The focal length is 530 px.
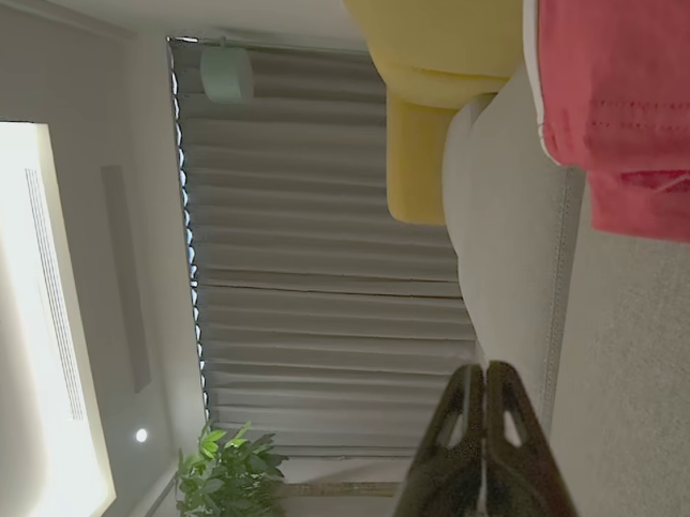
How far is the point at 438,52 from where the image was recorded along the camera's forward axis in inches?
48.95

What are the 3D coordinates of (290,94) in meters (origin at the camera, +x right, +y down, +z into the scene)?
(-0.310, -1.021, 3.714)

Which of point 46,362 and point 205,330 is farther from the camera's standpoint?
point 205,330

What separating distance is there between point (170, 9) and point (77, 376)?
6.189 ft

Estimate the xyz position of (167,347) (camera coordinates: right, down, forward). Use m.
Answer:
(-1.236, 0.654, 4.140)

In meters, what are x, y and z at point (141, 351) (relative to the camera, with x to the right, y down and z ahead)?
(-1.349, 0.653, 3.973)

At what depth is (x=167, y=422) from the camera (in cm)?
426.8

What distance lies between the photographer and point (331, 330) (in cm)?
398.2

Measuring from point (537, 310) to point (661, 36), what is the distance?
0.520m

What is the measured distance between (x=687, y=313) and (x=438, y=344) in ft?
12.421

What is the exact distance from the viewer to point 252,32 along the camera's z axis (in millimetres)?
3300

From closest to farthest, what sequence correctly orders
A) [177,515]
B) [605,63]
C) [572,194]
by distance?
[605,63], [572,194], [177,515]

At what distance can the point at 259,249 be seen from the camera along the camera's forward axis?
12.940 ft

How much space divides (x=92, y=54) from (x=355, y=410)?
2742 millimetres

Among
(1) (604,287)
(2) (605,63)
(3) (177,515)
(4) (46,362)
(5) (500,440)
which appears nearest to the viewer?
(5) (500,440)

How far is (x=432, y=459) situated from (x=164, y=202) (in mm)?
4043

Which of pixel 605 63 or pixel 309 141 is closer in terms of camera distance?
pixel 605 63

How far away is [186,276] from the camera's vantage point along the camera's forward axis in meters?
4.018

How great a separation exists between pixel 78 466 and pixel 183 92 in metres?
2.310

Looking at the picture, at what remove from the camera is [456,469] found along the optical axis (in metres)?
0.073

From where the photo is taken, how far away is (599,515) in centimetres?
24.7

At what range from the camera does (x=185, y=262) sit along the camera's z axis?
157.44 inches
